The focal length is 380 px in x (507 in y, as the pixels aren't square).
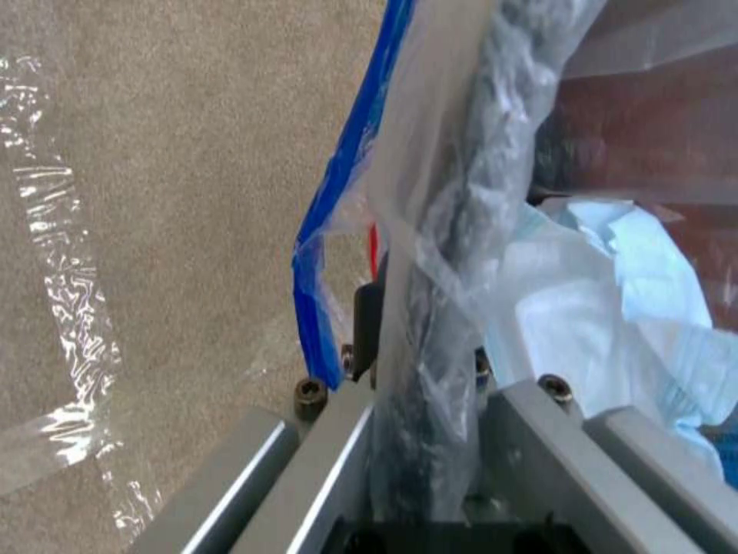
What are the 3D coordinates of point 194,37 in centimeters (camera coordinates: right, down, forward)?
(-18.3, -19.0, 39.4)

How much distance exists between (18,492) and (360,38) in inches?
19.82

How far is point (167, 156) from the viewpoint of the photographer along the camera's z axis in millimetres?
386

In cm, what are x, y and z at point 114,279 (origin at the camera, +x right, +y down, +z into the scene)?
(-25.3, 0.3, 37.1)

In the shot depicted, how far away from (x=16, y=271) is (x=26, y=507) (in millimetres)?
167

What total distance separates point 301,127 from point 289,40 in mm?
75

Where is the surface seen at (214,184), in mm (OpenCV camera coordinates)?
(-165, -74, 402)

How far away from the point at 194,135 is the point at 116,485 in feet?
0.920

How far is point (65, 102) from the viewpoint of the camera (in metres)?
0.355

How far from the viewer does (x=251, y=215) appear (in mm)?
416

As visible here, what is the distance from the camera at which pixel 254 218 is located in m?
0.417

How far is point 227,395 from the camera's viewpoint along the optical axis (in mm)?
415

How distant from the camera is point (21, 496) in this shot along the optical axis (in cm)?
34.9

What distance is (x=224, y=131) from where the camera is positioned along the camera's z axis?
1.327 feet

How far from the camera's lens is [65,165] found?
35.6 centimetres

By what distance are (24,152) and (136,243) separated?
11.0 cm

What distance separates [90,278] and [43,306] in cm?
4.3

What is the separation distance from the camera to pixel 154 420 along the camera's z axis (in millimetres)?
386
